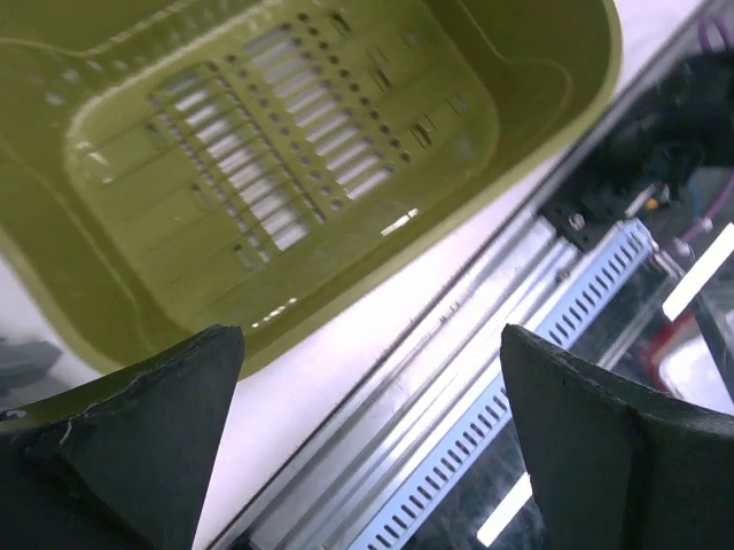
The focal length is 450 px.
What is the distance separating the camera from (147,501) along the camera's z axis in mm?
91

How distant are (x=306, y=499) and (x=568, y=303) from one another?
12.19 inches

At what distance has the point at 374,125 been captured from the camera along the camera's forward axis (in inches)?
15.99

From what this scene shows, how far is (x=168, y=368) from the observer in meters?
0.102

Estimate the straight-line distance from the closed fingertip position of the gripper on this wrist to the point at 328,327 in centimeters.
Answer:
26.1

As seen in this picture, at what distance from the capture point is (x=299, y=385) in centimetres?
40.0

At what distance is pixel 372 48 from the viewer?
40.9 cm

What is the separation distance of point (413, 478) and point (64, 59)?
44.1cm

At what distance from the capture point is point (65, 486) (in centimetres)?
6.7

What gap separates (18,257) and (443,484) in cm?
37.0

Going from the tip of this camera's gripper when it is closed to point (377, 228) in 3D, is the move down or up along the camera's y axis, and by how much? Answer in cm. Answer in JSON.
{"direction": "up", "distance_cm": 6.3}

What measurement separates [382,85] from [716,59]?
10.21 inches

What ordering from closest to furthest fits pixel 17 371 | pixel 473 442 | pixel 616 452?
pixel 616 452 < pixel 17 371 < pixel 473 442

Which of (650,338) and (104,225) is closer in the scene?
(104,225)

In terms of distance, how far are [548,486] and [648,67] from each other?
53.8cm

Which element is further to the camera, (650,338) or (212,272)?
(650,338)

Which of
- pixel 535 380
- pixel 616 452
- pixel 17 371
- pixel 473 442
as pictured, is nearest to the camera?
pixel 616 452

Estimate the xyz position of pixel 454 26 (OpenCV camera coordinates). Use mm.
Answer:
(79, -228, 403)

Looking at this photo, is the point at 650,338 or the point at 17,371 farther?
the point at 650,338

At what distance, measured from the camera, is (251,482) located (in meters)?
0.388

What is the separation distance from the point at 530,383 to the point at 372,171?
31.4cm

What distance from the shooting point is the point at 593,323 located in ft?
1.472

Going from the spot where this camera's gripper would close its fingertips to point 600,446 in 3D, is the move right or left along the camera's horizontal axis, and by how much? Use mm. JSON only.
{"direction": "right", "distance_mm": 43}

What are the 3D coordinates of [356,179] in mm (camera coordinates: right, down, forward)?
(-10, -90, 402)

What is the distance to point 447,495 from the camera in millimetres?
415

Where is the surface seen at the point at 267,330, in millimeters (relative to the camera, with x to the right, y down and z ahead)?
(-83, 43, 375)

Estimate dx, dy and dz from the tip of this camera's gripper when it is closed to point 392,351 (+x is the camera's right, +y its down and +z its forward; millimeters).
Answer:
(23, 48, 267)
